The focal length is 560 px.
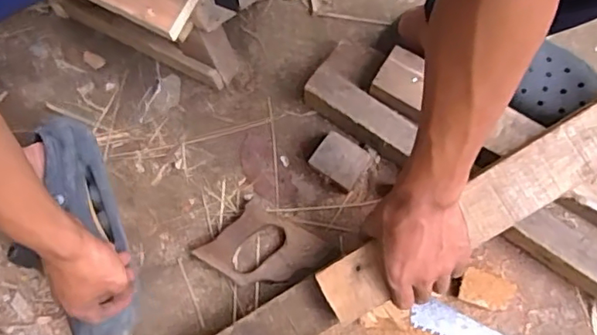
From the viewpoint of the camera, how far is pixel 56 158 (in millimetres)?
624

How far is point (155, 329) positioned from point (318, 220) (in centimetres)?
23.8

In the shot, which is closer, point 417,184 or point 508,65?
point 508,65

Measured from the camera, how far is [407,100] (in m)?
0.656

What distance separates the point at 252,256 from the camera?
697 millimetres

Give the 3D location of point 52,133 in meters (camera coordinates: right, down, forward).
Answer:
(-0.276, -0.039, 0.632)

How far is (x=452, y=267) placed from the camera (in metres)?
0.521

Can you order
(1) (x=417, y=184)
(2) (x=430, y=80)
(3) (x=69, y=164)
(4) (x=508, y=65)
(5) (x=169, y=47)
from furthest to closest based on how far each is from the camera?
(5) (x=169, y=47), (3) (x=69, y=164), (1) (x=417, y=184), (2) (x=430, y=80), (4) (x=508, y=65)

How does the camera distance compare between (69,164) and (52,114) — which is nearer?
(69,164)

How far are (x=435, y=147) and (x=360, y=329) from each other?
0.320 meters

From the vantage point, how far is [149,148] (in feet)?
2.427

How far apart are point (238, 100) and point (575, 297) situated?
486mm

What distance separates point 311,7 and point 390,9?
10.9 centimetres

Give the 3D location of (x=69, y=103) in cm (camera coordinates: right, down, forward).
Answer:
(-31.0, -8.8, 76.5)

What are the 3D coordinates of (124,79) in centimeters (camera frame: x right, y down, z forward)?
(-23.6, -12.0, 76.2)

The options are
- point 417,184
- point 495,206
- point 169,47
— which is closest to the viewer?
point 417,184

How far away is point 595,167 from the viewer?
1.807 ft

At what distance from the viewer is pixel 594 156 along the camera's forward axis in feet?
1.808

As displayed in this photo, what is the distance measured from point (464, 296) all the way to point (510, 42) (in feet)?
1.304

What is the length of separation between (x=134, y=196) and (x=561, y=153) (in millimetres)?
508

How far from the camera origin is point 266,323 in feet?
1.970

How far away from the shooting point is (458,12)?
34.2 centimetres
